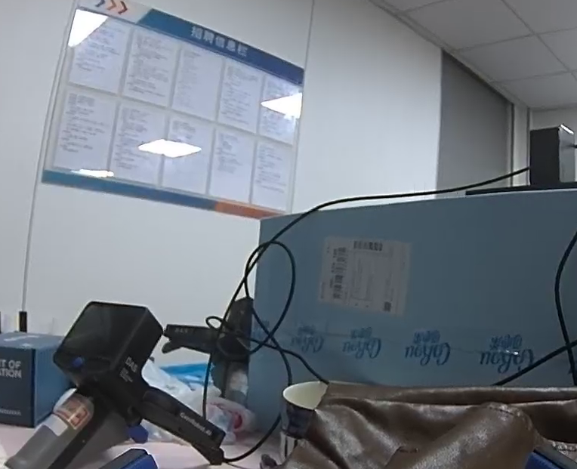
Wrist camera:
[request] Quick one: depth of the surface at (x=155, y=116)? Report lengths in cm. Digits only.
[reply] 223.0
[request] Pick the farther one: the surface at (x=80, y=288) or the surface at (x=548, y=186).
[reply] surface at (x=80, y=288)
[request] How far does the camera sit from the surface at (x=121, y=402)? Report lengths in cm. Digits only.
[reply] 44.1
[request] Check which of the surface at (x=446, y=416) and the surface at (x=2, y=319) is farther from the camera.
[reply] surface at (x=2, y=319)
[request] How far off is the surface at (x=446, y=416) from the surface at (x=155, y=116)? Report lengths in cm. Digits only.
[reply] 212.2
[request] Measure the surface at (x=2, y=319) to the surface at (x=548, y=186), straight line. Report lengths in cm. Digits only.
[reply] 181.7
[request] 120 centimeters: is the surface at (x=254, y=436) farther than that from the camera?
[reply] no
